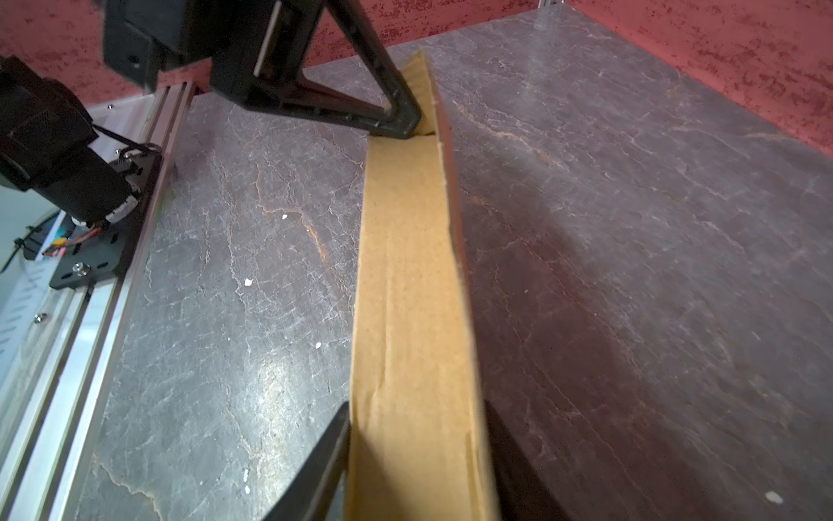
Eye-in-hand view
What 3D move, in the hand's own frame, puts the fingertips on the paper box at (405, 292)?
Left by 0.1 centimeters, up by 2.9 centimeters and forward by 2.4 centimeters.

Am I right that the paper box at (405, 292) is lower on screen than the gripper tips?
No.

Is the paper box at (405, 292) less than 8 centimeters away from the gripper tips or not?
Yes.

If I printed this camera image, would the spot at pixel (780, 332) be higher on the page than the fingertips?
Yes.

